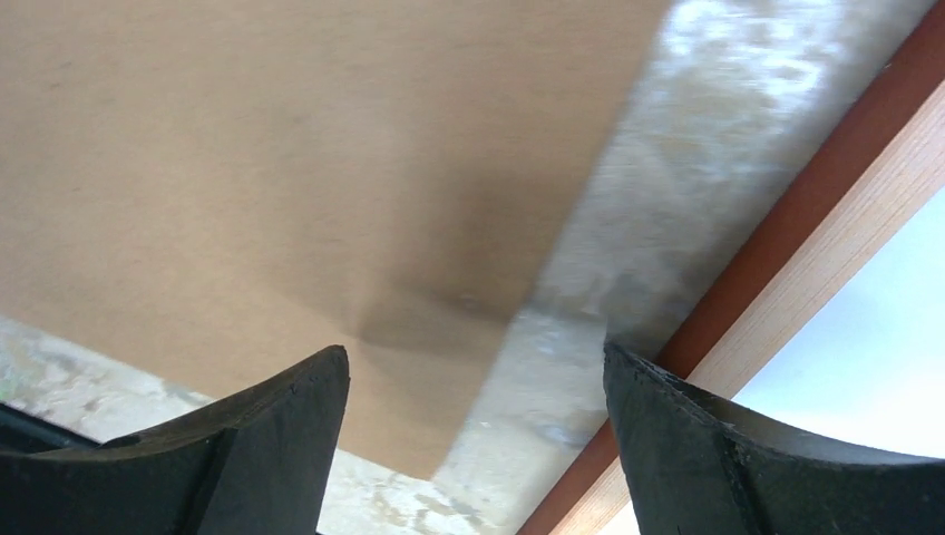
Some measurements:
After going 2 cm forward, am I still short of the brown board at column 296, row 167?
yes
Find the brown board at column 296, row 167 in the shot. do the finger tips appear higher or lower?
lower
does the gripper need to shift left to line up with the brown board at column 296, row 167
yes
